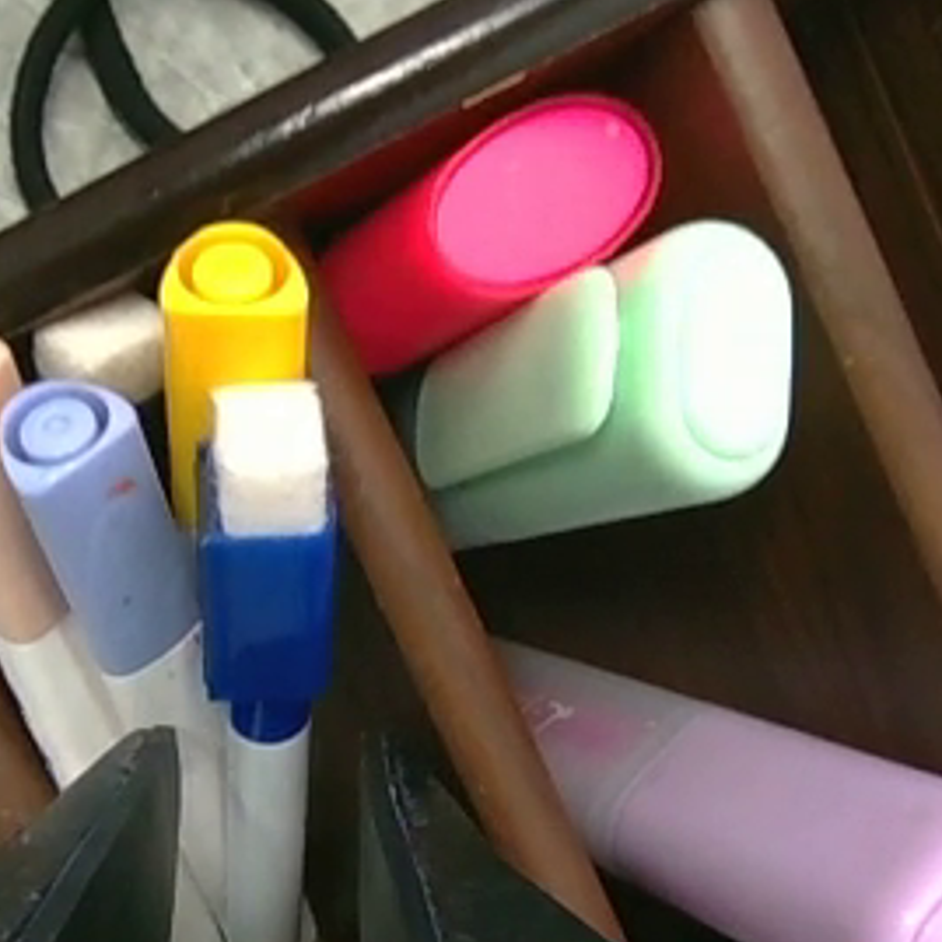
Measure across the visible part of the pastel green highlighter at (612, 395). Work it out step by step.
Real size ≈ 2.1 cm
Endpoints: (559, 284), (666, 508)
Apparent size = sqrt((666 - 559)^2 + (508 - 284)^2) = 248 px
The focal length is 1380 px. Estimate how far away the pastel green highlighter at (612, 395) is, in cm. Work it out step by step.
Distance from the camera = focal length * real size / apparent size = 1380 * 2.1 / 248 = 11.7 cm
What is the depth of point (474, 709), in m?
0.13
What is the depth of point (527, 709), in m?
0.17
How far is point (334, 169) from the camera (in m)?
0.12
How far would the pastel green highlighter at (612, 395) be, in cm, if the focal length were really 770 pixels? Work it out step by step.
Distance from the camera = focal length * real size / apparent size = 770 * 2.1 / 248 = 6.5 cm
